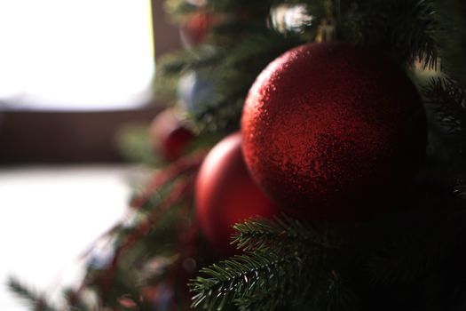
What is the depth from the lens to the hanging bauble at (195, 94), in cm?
53.3
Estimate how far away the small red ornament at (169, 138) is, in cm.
62.8
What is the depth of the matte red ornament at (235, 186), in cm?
34.1
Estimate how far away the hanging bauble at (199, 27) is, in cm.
60.4
